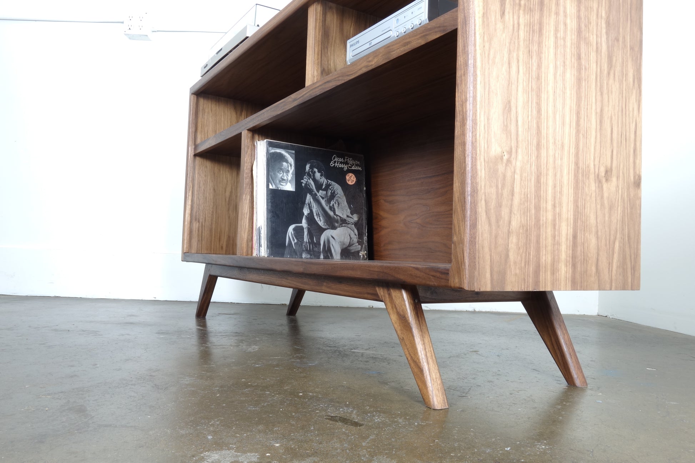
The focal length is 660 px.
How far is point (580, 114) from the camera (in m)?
1.080
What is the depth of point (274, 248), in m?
1.600
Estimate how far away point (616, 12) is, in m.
1.125
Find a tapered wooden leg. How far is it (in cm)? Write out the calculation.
Pixel: (414, 341)
Endpoints: (393, 284), (439, 408)
Apparent span = √((439 - 393)² + (408 - 284)²) = 132 px
True span ≈ 21.6 cm
Depth = focal length × true span / apparent span = 660 × 21.6 / 132 = 108.0 cm
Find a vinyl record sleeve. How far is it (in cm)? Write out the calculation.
Pixel: (307, 204)
Endpoints: (256, 142), (364, 259)
Apparent span = √((364 - 256)² + (259 - 142)²) = 159 px
True span ≈ 40.1 cm
Depth = focal length × true span / apparent span = 660 × 40.1 / 159 = 166.5 cm
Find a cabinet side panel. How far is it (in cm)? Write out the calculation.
Pixel: (190, 174)
Endpoints: (185, 251), (193, 94)
Apparent span = √((193 - 185)² + (251 - 94)²) = 157 px
True span ≈ 47.5 cm
Depth = focal length × true span / apparent span = 660 × 47.5 / 157 = 199.7 cm
